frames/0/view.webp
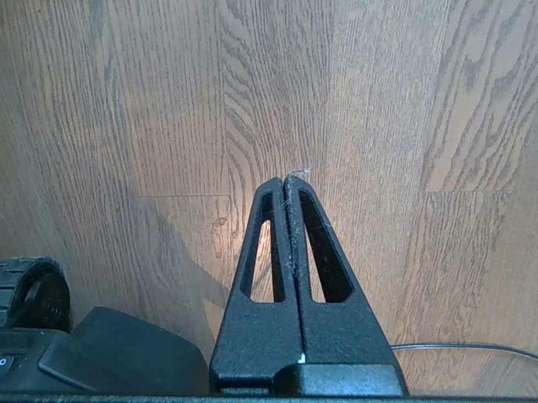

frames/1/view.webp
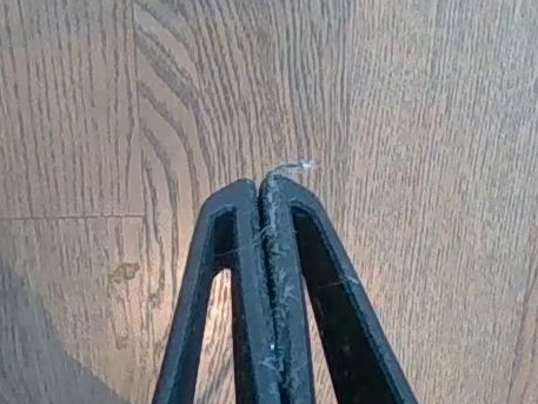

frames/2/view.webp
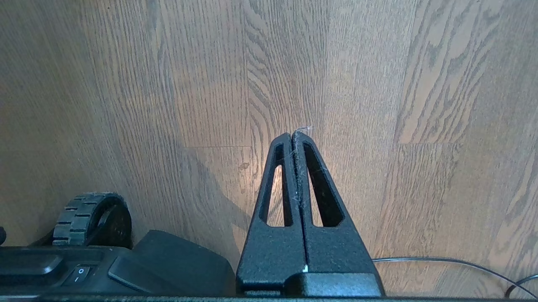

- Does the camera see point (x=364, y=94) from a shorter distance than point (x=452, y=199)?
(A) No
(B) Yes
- (B) Yes
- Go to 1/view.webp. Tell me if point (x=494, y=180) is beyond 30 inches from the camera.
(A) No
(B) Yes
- (A) No
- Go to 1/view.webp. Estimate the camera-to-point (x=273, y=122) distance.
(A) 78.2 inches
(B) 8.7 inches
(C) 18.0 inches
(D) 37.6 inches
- (C) 18.0 inches
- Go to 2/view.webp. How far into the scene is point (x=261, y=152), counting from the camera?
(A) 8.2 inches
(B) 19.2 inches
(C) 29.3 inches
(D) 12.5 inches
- (B) 19.2 inches
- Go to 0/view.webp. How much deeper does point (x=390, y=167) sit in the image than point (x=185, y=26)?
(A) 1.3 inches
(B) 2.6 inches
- (B) 2.6 inches
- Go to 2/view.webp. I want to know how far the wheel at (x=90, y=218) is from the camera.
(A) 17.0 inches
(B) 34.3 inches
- (A) 17.0 inches
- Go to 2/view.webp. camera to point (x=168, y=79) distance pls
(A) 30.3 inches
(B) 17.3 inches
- (B) 17.3 inches
